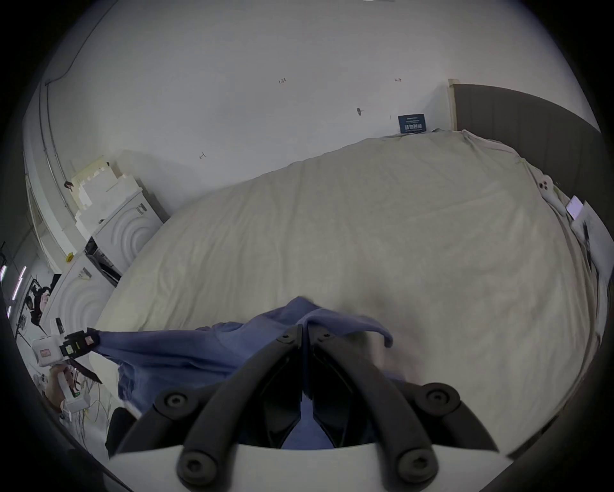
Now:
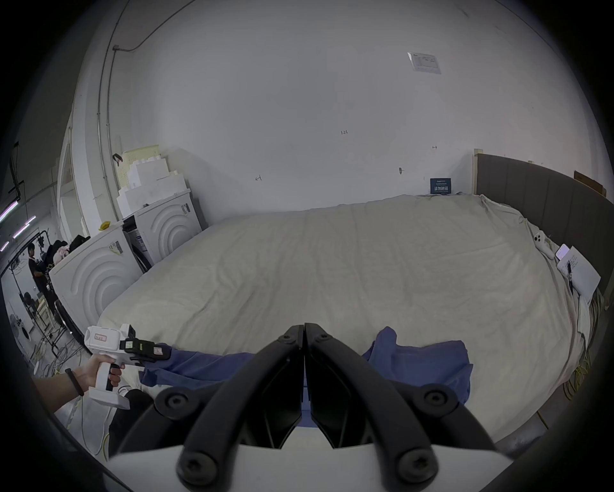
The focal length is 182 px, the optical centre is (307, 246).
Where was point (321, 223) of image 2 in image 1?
[263, 191]
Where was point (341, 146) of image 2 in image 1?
[282, 97]
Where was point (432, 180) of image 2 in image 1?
[400, 118]
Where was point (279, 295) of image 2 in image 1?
[199, 300]
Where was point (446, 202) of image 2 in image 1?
[420, 141]
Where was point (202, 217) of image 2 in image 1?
[162, 210]
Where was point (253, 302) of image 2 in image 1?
[178, 311]
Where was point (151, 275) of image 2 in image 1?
[118, 290]
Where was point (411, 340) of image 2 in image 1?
hidden
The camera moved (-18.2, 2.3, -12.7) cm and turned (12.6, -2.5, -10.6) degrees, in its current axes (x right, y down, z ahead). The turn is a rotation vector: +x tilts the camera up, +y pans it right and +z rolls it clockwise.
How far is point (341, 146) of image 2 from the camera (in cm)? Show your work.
Same point in image 1: (282, 97)
Lens distortion: too large to triangulate
Depth by eye ≈ 102.7 cm
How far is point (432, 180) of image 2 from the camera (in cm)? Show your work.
Same point in image 1: (400, 118)
Lens distortion: too large to triangulate
Depth by eye ≈ 99.8 cm
